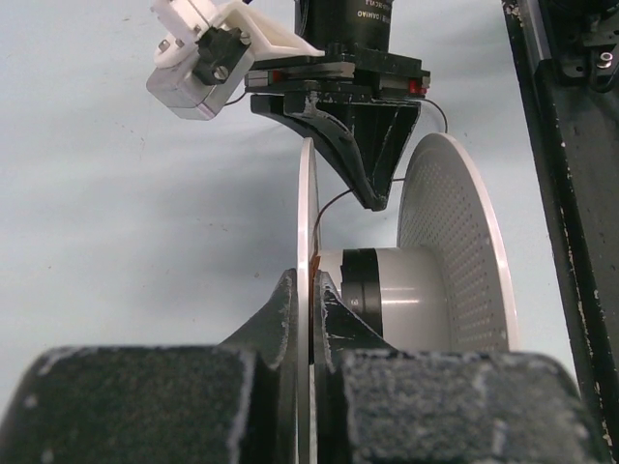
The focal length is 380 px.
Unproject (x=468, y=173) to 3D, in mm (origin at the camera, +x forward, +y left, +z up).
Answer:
(139, -58, 21)

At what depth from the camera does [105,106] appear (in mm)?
443

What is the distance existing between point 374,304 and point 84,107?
44.6cm

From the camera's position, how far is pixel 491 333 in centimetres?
12.1

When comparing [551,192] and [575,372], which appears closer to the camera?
[575,372]

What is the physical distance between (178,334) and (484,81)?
0.379m

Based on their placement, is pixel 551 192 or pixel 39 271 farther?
pixel 39 271

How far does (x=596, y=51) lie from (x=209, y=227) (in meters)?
0.402

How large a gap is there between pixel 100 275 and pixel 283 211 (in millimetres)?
187

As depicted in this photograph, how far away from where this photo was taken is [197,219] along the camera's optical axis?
1.200 feet

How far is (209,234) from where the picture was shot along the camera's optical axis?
35.8cm

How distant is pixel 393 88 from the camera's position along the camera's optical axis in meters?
0.218

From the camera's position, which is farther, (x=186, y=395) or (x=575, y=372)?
(x=575, y=372)

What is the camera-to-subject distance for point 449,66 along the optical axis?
39.0 centimetres

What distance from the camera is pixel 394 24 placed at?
423 millimetres

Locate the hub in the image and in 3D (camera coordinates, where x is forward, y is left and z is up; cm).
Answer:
(412, 295), at (17.1, -4.6, -3.0)

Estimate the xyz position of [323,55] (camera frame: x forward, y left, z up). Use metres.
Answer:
(0.187, -0.006, 0.087)

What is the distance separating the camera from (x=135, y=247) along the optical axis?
36.5 centimetres
